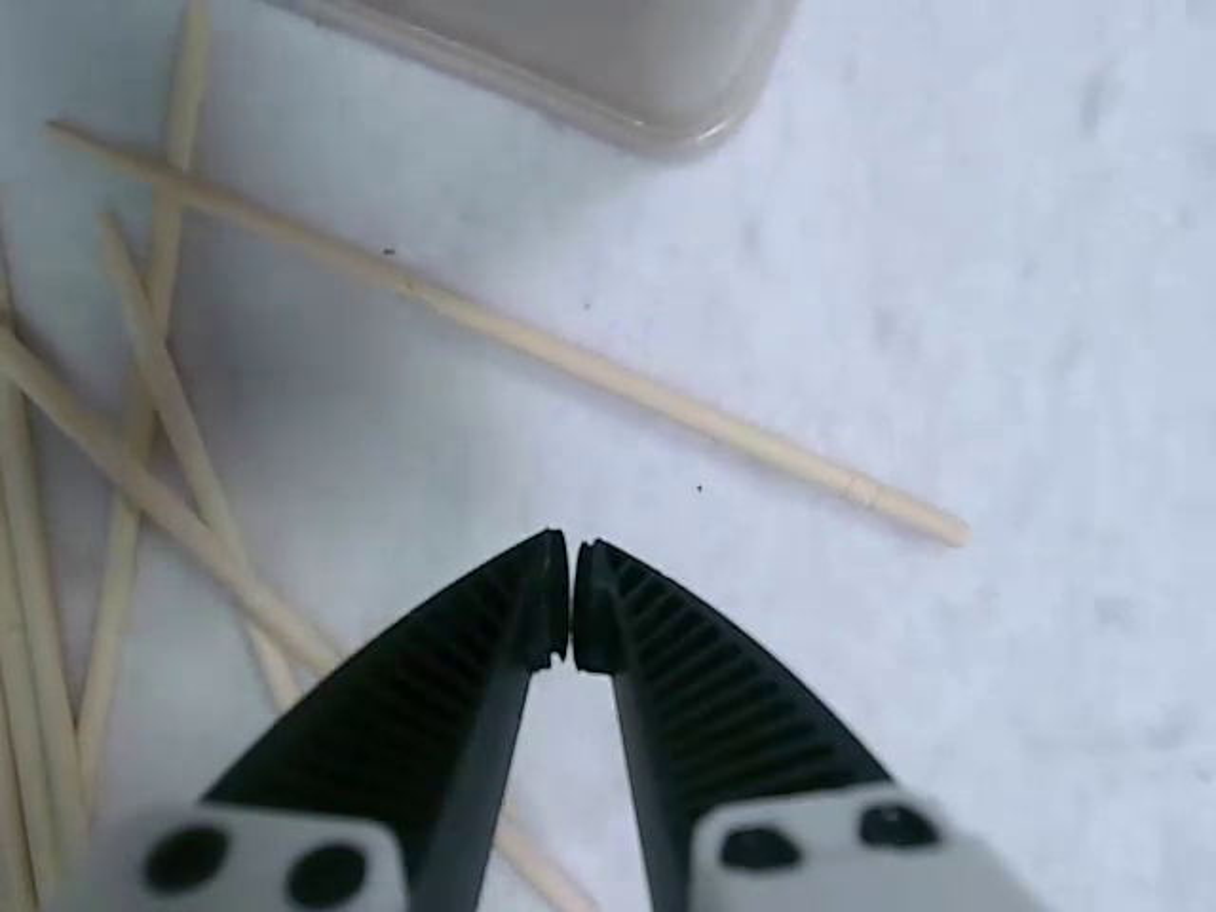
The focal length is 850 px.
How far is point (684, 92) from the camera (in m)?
0.147
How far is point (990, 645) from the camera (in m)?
0.169
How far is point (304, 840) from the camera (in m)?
0.073
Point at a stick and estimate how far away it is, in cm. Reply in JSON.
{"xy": [855, 485], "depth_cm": 16.8}
